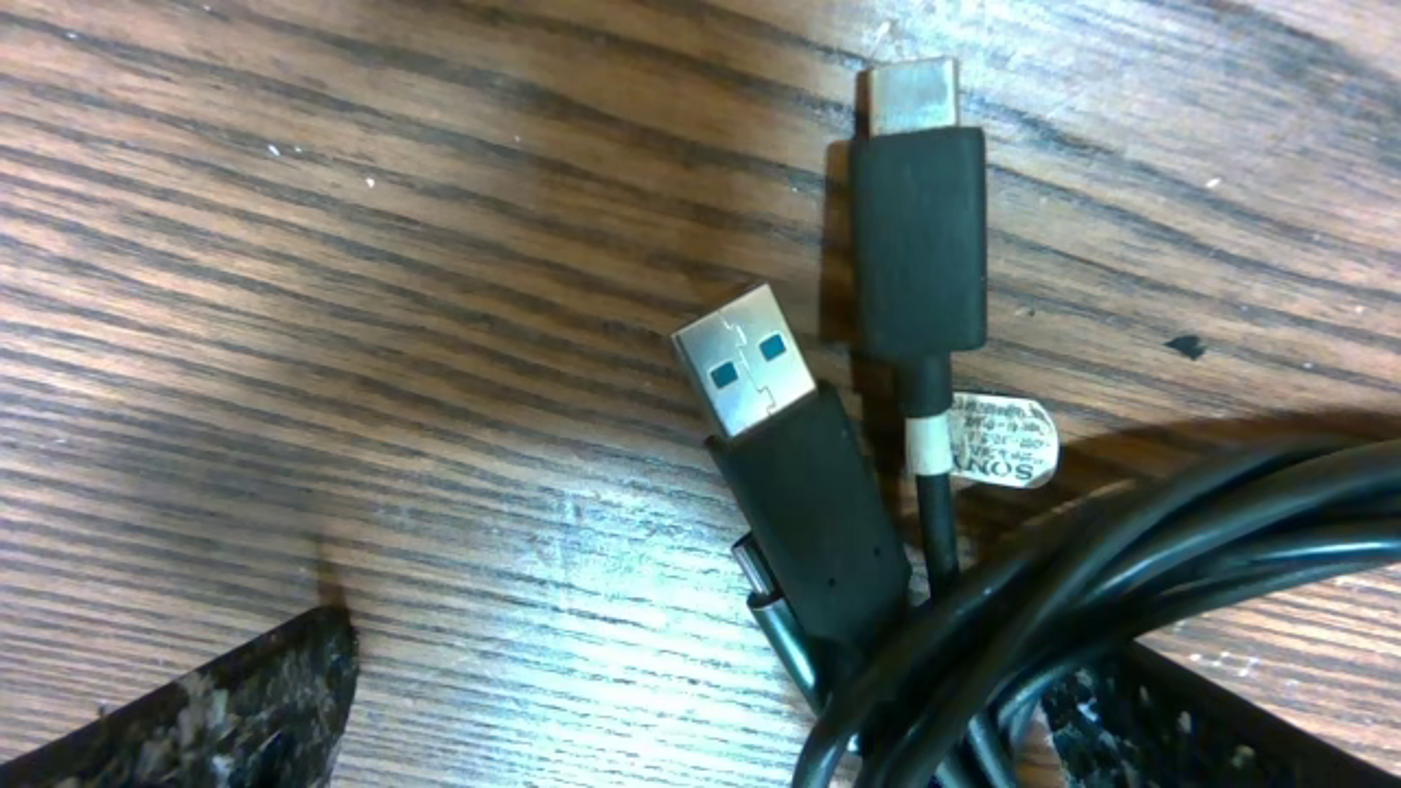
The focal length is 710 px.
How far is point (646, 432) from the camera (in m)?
0.084
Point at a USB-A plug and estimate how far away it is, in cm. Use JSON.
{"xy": [747, 366], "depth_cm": 7.6}
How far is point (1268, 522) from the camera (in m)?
0.077
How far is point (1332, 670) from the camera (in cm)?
9.7
